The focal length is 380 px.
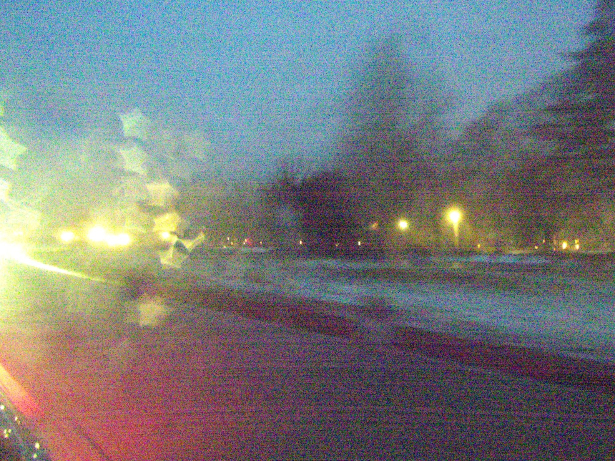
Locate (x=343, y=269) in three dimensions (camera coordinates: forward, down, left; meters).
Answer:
(18.23, 1.79, -1.70)

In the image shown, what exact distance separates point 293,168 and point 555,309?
1630 inches

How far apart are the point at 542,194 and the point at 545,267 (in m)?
6.95

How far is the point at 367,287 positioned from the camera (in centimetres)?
1077

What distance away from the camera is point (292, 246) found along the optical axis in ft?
171

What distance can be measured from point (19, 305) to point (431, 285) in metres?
10.6

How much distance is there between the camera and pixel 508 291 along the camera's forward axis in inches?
408

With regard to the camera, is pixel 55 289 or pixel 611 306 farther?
pixel 55 289

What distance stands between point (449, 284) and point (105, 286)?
10899 mm

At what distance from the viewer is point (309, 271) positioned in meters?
15.8

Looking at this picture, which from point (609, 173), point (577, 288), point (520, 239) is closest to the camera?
point (577, 288)

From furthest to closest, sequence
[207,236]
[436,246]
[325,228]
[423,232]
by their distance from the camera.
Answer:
[423,232]
[325,228]
[207,236]
[436,246]

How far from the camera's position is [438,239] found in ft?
124

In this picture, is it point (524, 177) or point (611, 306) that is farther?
point (524, 177)

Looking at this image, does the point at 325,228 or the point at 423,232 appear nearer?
the point at 325,228

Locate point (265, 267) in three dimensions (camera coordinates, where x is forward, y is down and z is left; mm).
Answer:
(17349, 1646, 1914)

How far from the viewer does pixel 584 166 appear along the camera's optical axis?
2293 centimetres

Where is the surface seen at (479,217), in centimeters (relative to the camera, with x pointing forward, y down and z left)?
(1500, -51, -677)

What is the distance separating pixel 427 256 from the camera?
96.6 ft

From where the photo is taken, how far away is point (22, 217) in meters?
72.6

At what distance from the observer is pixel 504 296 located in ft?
31.3

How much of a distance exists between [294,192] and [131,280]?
28.1m

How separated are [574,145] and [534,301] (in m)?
20.8
